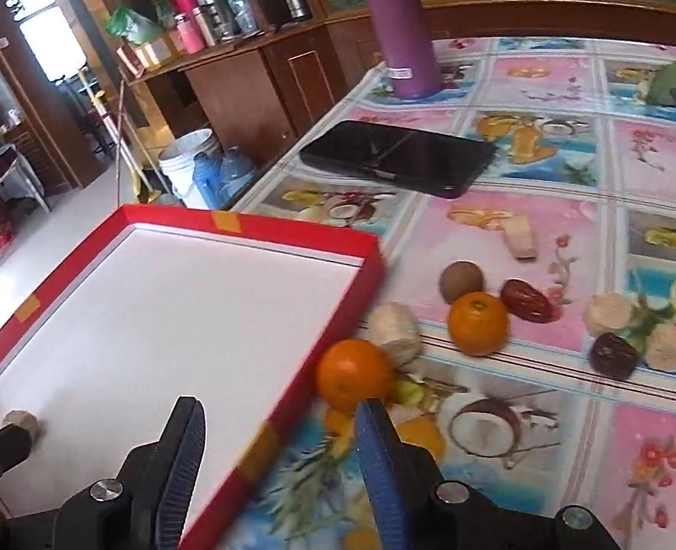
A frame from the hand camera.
Input: Any idea how far the surface at column 229, row 174 is from the surface at column 316, row 427?
(a) 1.53 m
(b) 2.61 m
Output: a
Input: What's the camera's distance to the surface at column 278, row 12?
(a) 0.90 m
(b) 1.40 m
Output: b
Input: Pick the nearer of the surface at column 62, row 127 and the surface at column 316, row 427.
(a) the surface at column 62, row 127
(b) the surface at column 316, row 427
Output: b
Input: Estimate the distance that separates the surface at column 278, row 12 and the surface at column 167, row 440.
(a) 2.94 m
(b) 1.67 m
Output: b
Input: Report the depth value at the surface at column 229, row 174.
(a) 1.61 m
(b) 1.08 m
(c) 2.39 m
(d) 0.73 m
Output: a
Input: How much distance separates the camera from the surface at column 167, row 440?
(a) 0.05 m
(b) 0.02 m
(c) 0.18 m
(d) 0.09 m
Output: d
Input: How far is the surface at column 147, row 185 away from the surface at column 429, row 546?
(a) 3.77 m
(b) 1.67 m
(c) 2.50 m
(d) 1.11 m
Output: c
Input: What's the camera depth reading for the surface at column 429, row 546?
(a) 0.07 m
(b) 0.04 m
(c) 0.19 m
(d) 0.11 m
Output: a
